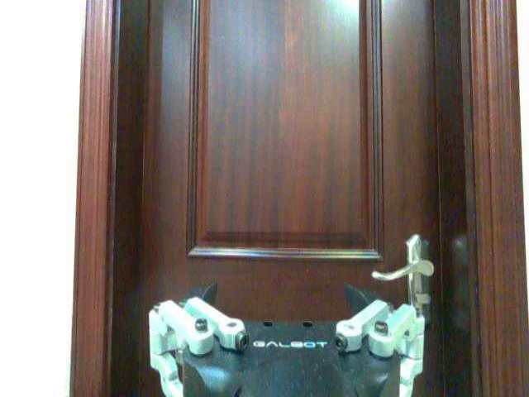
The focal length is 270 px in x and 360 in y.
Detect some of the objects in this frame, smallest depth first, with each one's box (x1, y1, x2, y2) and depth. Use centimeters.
silver door handle: [372, 234, 434, 322], 53.7 cm
brown wooden door: [140, 0, 440, 395], 63.0 cm

